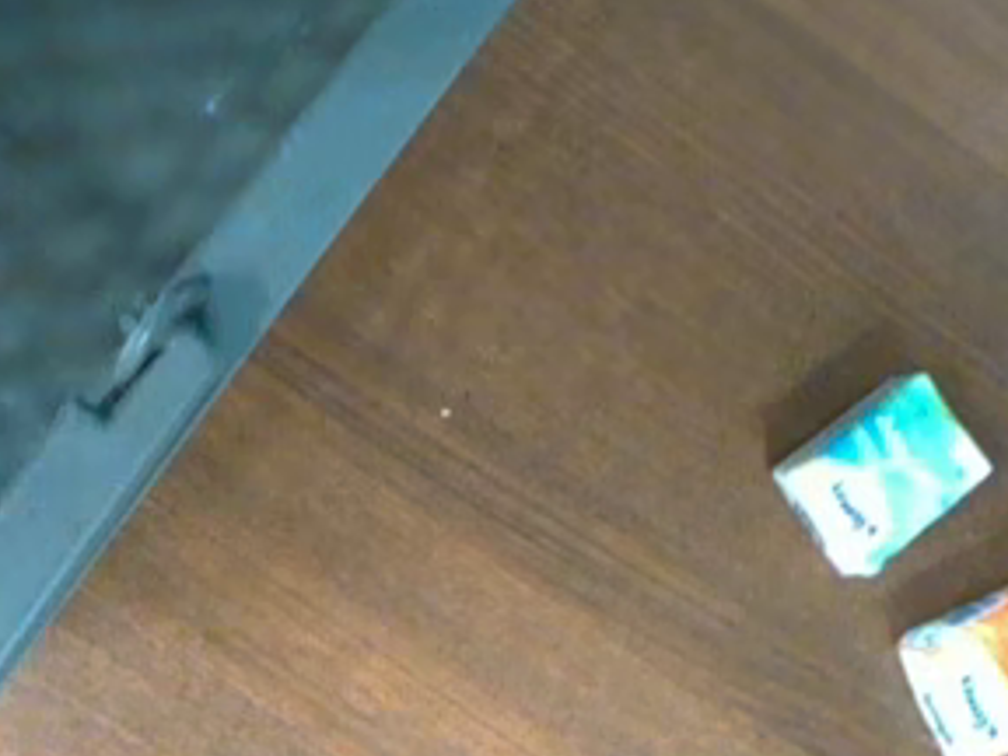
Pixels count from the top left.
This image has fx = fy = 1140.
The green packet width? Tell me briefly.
5.5cm, roughly.
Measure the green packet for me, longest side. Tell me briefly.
That's around 7.7cm.
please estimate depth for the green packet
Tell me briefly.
Roughly 46.1cm from the viewpoint.
